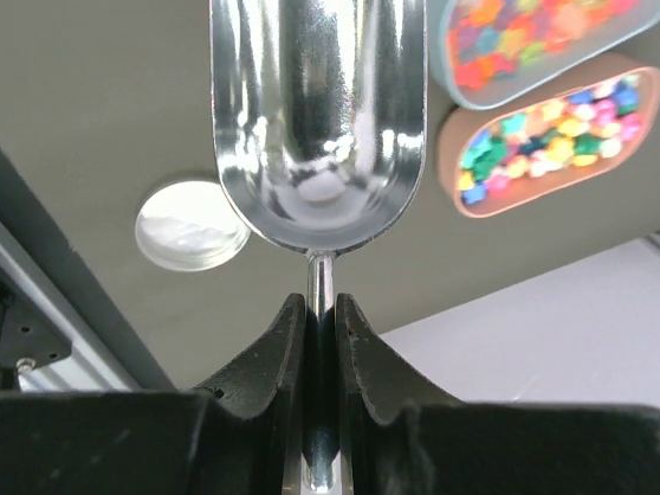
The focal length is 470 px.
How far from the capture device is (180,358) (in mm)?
471

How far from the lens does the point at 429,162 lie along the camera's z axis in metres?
0.403

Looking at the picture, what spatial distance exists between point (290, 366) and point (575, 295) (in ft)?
2.081

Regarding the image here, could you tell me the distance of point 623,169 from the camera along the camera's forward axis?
50.3 centimetres

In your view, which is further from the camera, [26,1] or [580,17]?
[580,17]

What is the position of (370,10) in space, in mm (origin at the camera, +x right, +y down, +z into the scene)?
(10, -58, 111)

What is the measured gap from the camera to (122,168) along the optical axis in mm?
320

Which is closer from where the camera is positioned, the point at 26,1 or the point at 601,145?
the point at 26,1

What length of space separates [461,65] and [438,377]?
379mm

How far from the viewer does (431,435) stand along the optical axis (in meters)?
0.037

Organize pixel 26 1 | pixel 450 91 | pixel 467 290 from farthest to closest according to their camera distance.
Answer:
1. pixel 467 290
2. pixel 450 91
3. pixel 26 1

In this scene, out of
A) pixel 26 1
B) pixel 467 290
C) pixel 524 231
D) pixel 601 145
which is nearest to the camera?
pixel 26 1

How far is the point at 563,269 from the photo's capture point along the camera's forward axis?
2.049 ft

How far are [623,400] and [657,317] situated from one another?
137 millimetres

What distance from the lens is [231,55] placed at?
0.381 ft

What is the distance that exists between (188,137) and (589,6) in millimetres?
301

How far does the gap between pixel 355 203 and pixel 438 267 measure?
15.76 inches

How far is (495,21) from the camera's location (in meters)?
0.316

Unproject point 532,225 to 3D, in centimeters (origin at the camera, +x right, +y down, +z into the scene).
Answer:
(22.8, -2.5, 51.5)

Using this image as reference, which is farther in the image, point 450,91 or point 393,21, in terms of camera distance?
point 450,91

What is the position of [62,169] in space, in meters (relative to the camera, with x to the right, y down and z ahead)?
(-0.178, -0.052, 0.307)

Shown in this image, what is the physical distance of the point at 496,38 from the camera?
1.058 ft

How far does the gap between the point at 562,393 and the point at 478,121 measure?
0.366 metres
